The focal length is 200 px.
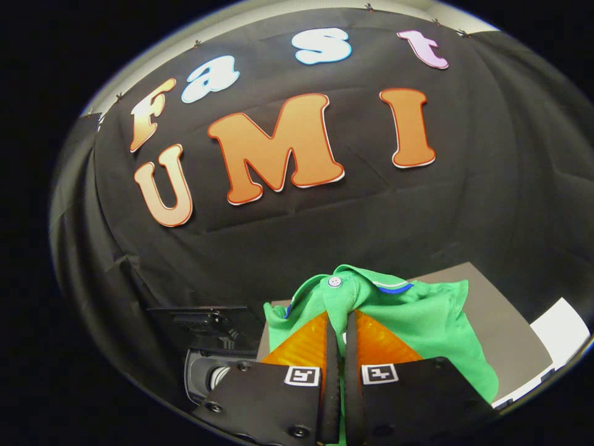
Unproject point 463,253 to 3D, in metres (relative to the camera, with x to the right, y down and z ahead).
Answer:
(0.728, 0.160, 0.650)

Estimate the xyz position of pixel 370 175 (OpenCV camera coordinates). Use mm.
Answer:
(223, -171, 571)

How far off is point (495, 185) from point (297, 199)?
0.836 m

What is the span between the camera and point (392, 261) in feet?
2.246

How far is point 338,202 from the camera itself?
0.615 meters

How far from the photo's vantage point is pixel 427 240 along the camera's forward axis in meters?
0.641

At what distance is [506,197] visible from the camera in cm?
51.6

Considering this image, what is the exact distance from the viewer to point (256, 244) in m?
0.706

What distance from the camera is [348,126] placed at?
514 mm

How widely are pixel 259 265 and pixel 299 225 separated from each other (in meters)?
0.245

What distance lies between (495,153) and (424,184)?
17.20 inches

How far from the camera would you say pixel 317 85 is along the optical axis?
1.514 feet

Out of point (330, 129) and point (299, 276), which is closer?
point (330, 129)

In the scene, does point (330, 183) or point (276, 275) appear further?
point (276, 275)

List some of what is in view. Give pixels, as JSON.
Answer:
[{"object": "green shirt", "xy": [429, 316]}, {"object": "dark machine", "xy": [206, 328]}, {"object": "grey tabletop", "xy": [497, 321]}]

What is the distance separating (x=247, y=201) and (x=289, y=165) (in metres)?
0.191

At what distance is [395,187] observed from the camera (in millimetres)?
577

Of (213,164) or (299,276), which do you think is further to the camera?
(299,276)
